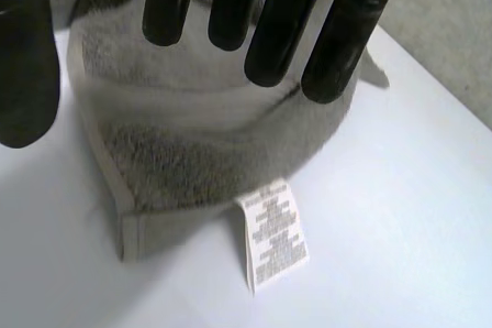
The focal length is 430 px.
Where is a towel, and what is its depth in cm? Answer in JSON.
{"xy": [187, 138], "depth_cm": 21.4}
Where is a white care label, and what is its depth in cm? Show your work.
Position in the image: (277, 251)
Edge pixels: (261, 189), (279, 277)
Size in the image = √((279 − 261)² + (277 − 189)²) = 90 px
Physical size ≈ 4.3 cm
Depth = focal length × physical size / size in the image = 430 × 4.3 / 90 = 20.5 cm
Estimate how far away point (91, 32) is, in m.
0.24
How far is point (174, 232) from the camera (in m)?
0.18
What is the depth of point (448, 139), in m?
0.45
